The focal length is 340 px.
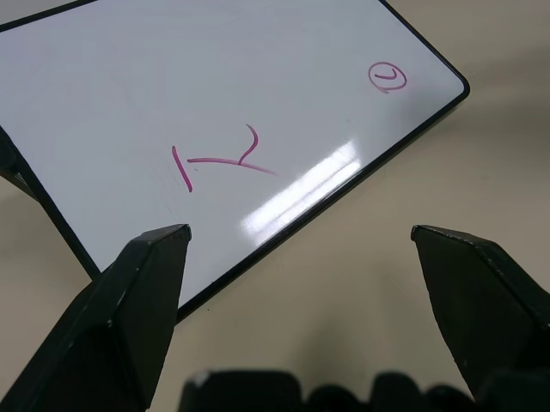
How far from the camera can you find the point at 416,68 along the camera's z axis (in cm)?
25.3

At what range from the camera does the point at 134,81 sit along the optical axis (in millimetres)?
208

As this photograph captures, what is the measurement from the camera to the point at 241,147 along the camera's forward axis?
200 mm

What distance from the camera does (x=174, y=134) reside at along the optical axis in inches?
7.77

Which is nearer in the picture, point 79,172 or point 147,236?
point 147,236

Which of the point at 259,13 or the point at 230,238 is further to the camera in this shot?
the point at 259,13

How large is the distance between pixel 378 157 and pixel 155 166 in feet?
0.437

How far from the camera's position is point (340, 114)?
22.2 centimetres

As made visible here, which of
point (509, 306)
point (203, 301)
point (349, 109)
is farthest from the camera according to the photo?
point (349, 109)

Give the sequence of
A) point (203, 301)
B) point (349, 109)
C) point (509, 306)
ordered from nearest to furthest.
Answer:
1. point (509, 306)
2. point (203, 301)
3. point (349, 109)

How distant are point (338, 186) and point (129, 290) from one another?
151 mm

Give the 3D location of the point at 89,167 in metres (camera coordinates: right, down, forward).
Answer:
(-0.098, -0.021, 0.177)

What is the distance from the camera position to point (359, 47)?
9.89 inches

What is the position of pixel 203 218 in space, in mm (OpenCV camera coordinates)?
(-38, 6, 177)

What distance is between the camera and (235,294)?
0.561 feet

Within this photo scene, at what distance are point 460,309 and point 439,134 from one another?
0.621ft

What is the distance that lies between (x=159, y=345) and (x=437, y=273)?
0.235ft

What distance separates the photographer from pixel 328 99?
226 mm

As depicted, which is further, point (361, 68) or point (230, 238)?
point (361, 68)

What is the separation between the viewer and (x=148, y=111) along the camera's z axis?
20.1 cm

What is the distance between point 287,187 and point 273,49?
111 millimetres

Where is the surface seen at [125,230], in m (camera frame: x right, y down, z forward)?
(-0.074, 0.011, 0.167)
